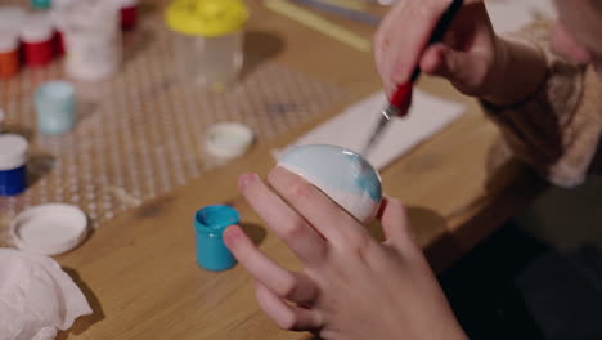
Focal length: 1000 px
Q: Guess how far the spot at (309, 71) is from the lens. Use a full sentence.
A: The spot at (309, 71) is at a depth of 87.4 cm.
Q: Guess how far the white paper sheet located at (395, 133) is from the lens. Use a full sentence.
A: The white paper sheet located at (395, 133) is at a depth of 78.9 cm.
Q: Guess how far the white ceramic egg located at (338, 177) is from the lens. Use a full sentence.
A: The white ceramic egg located at (338, 177) is at a depth of 59.4 cm.
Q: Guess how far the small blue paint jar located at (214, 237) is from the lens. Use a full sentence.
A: The small blue paint jar located at (214, 237) is at a depth of 63.8 cm.
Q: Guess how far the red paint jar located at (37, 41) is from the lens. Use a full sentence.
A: The red paint jar located at (37, 41) is at a depth of 82.4 cm.
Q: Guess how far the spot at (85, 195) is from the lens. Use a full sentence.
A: The spot at (85, 195) is at a depth of 70.1 cm.
